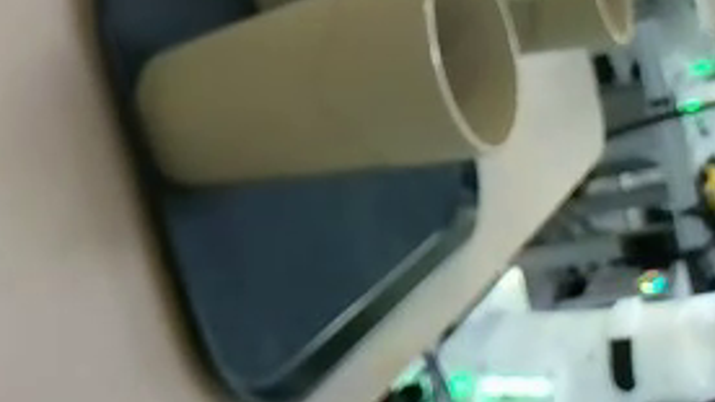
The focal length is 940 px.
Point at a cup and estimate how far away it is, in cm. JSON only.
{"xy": [389, 68], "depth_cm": 34.4}
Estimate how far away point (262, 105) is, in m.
0.378
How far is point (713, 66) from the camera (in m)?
2.489
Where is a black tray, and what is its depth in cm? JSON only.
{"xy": [286, 268], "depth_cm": 50.0}
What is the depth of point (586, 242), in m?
2.882
